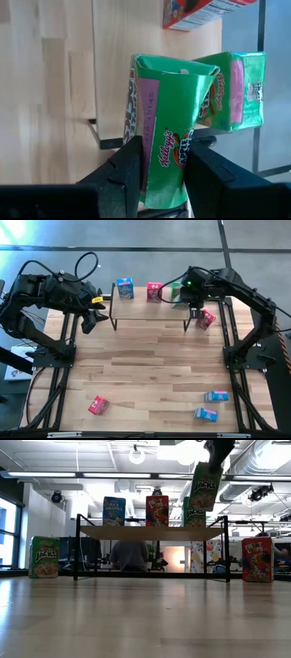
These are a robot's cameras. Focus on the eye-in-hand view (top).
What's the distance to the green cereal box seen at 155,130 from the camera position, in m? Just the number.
0.086
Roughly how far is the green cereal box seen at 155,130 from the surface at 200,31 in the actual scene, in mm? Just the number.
251
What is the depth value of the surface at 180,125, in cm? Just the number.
8.5
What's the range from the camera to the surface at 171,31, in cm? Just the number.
27.3
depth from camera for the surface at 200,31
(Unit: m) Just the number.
0.290
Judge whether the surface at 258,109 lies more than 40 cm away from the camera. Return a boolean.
False
